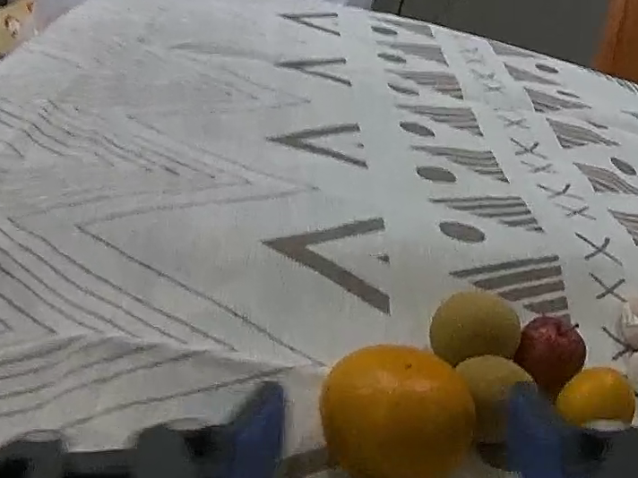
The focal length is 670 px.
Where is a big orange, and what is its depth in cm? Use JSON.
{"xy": [397, 413], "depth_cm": 15.0}
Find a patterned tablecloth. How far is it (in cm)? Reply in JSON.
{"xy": [93, 176], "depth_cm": 22.4}
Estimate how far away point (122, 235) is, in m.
0.203
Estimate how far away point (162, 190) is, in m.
0.228
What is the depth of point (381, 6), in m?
1.616
